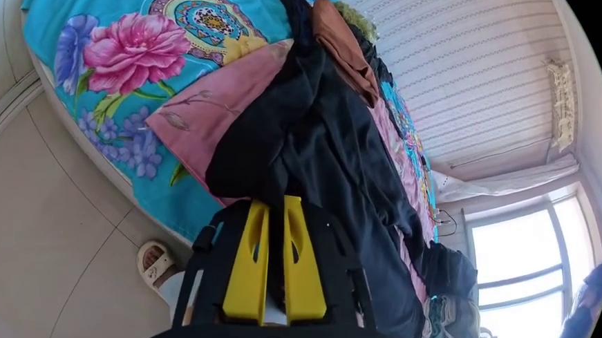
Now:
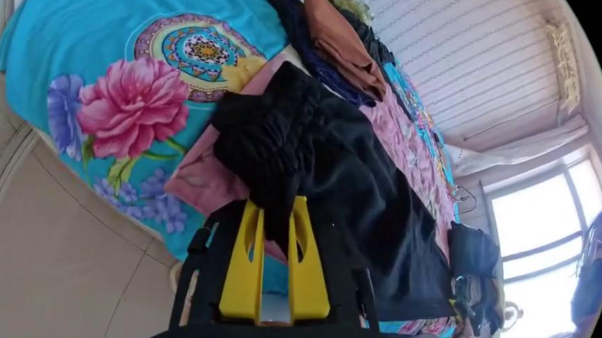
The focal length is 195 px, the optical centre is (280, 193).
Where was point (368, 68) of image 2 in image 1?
[363, 72]
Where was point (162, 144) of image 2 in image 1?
[153, 85]
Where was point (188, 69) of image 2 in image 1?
[193, 31]
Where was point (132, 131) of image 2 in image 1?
[129, 70]
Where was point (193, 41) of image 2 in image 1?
[203, 11]
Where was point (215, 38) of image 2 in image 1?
[224, 15]
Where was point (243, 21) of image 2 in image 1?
[252, 8]
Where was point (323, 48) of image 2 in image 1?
[323, 44]
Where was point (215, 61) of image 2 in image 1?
[219, 31]
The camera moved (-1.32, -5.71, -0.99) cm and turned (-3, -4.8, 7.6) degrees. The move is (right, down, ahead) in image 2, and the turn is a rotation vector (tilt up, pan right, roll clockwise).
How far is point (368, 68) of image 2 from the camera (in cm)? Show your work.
Same point in image 1: (363, 72)
Lens distortion: too large to triangulate
Depth by eye ≈ 41.2 cm
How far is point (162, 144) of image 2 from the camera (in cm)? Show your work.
Same point in image 1: (153, 85)
Lens distortion: too large to triangulate
Depth by eye ≈ 18.6 cm
